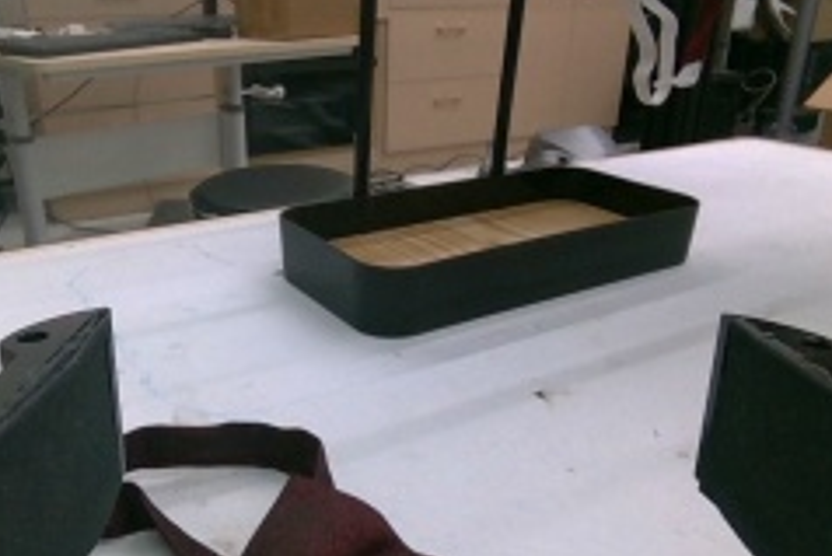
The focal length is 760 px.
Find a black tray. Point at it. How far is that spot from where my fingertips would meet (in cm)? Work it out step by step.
Where the fingertips would meet: pixel (400, 368), depth ~ 11.4 cm
Black tray: pixel (414, 298), depth ~ 30.2 cm
Forward = object depth - fingertip depth = 30.2 - 11.4 = 18.8 cm
Right of the fingertips ~ 2.1 cm
Down from the fingertips ~ -1.5 cm
Total distance = sqrt(forward**2 + right**2 + down**2) = sqrt(18.8**2 + 2.1**2 + (-1.5)**2) = 19.0 cm
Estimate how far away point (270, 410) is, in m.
0.26
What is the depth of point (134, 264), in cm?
38.4
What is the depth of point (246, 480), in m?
0.22
